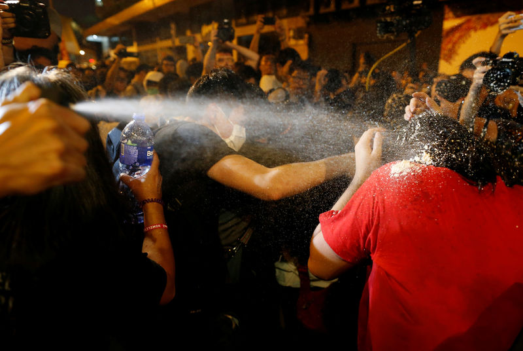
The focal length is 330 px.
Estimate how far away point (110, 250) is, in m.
0.529
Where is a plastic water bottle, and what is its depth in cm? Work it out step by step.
Location: (135, 156)
Opposite edges: (134, 222), (138, 114)
Apparent size = √((138 - 134)² + (222 - 114)²) = 108 px
Real size ≈ 26.0 cm
Depth = focal length · real size / apparent size = 330 · 26.0 / 108 = 79.4 cm
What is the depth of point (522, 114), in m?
0.963
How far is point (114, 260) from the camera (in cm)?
52.9
